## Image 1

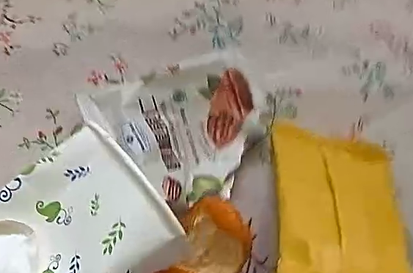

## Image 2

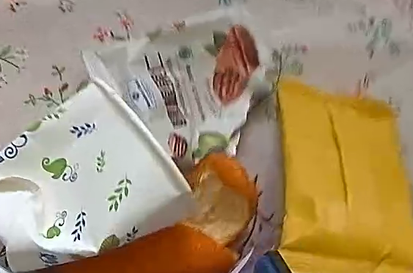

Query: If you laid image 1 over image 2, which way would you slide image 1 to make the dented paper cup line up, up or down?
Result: Up.
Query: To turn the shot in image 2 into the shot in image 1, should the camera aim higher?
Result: Yes.
